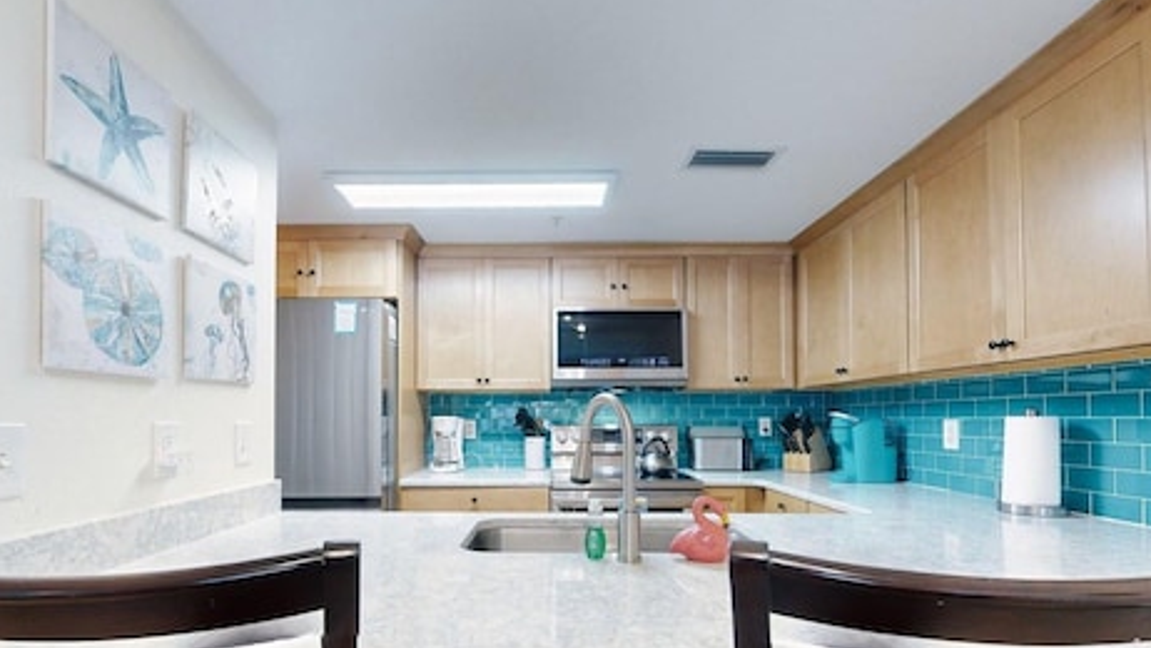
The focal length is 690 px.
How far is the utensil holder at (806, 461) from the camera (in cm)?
367.2
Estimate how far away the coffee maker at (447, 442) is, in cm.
395.1
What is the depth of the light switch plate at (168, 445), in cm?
155.2
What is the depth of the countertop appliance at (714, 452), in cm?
396.3
